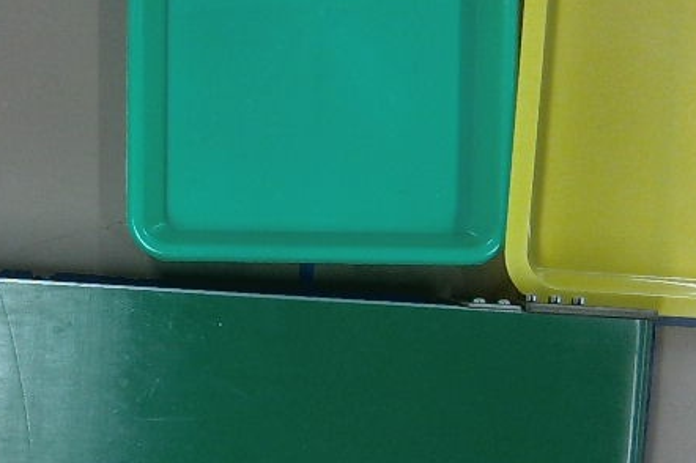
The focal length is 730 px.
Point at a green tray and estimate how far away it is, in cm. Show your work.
Pixel: (320, 66)
Opposite edges: (129, 87), (512, 87)
Size in pixels = 512 - 129 = 383 px
Real size ~ 24.8 cm
Distance = focal length * real size / size in pixels = 730 * 24.8 / 383 = 47.3 cm
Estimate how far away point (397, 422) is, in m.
0.441
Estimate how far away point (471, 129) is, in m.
0.495
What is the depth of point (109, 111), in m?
0.504
